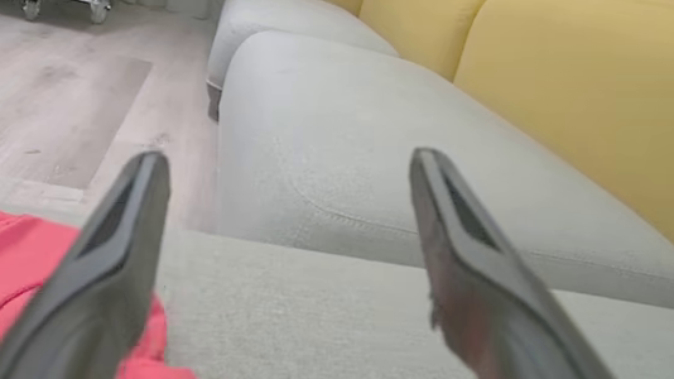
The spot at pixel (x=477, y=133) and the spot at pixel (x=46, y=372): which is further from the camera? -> The spot at pixel (x=477, y=133) sits farther back.
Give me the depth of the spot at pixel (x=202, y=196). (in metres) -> The camera is 1.36 m from the spot at pixel (x=202, y=196).
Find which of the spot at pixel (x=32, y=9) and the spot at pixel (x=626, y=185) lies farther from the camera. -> The spot at pixel (x=32, y=9) is further away.
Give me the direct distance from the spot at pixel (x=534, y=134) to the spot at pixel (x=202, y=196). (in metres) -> Around 0.72 m.
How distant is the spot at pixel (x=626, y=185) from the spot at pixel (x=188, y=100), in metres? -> ~1.35 m
